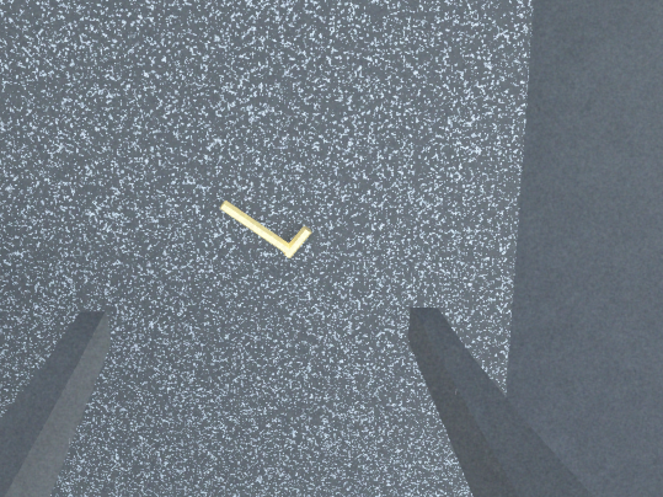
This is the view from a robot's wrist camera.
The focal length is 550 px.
hand lined up w/ the hex key near (267,233) to within 4.1 centimeters?
No

hand lined up w/ point (320,220) to within 4 centimeters?
No

tcp to the hex key near (267,233) along the approach axis, how far
I need it in cm.
20.7 centimeters or so.

